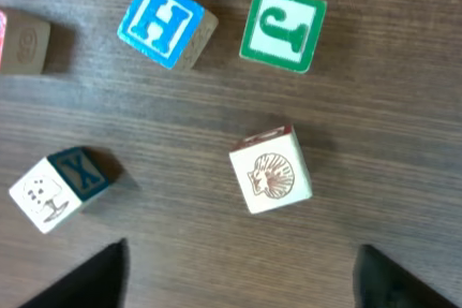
Current distance from fingertips to the green-faced cube seen at (286,12)?
Answer:
9.8cm.
Fingertips: closer than 20cm to the cat cube seen at (63,184)?
Answer:
Yes.
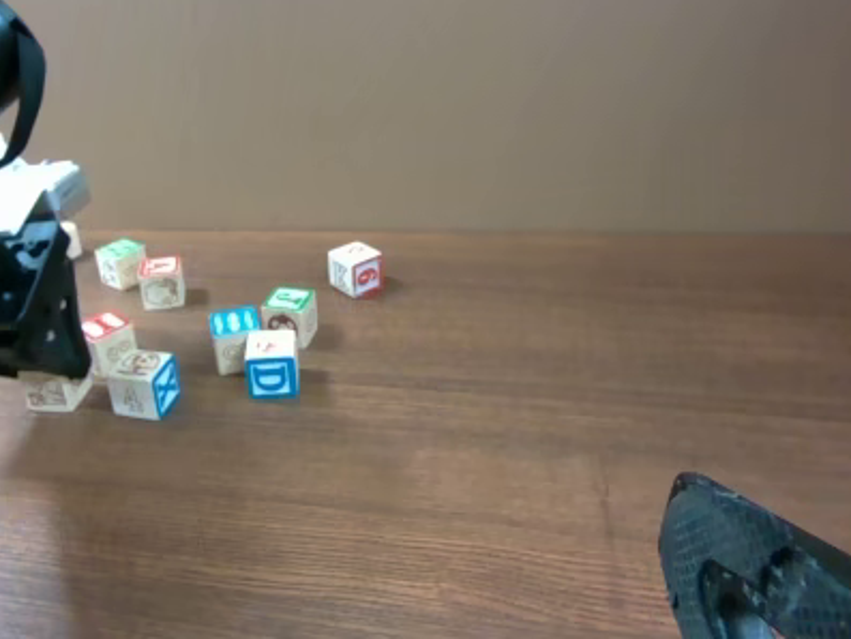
Current distance from fingertips to the blue-faced cube seen at (271,350)?
Answer:
31.7cm.
Fingertips: closer than 20cm to the red-faced cube seen at (356,260)?
Answer:
No.
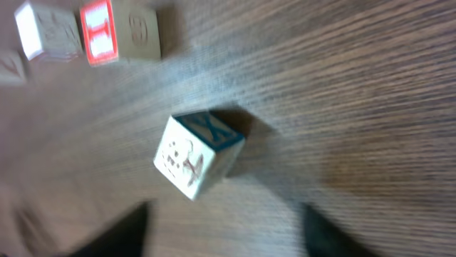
Current distance from fingertips to the cream cube seen at (11,65)?
Answer:
29.6cm.
Fingertips: closer than 40cm to the cat cube seen at (46,22)?
Answer:
Yes.
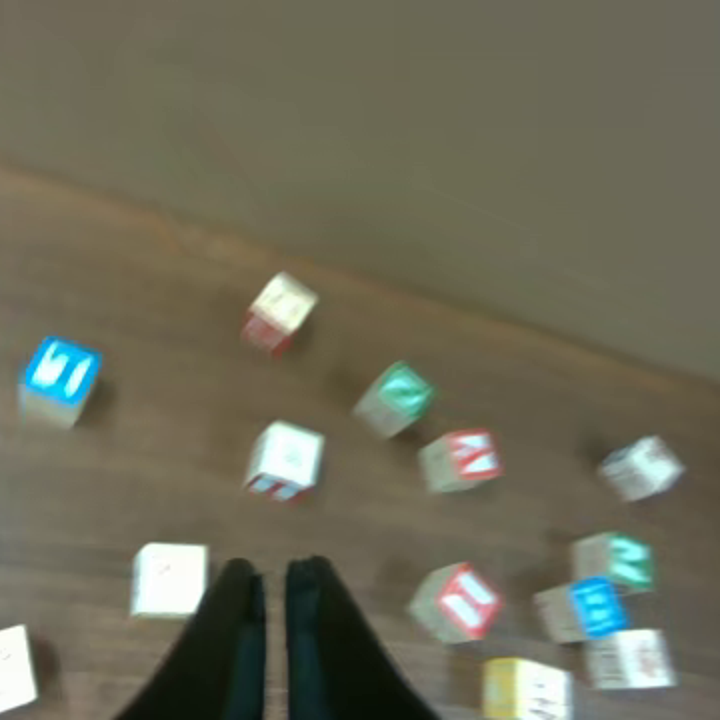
Current distance from fingertips to the red-faced cube seen at (453,609)?
Answer:
28.5cm.
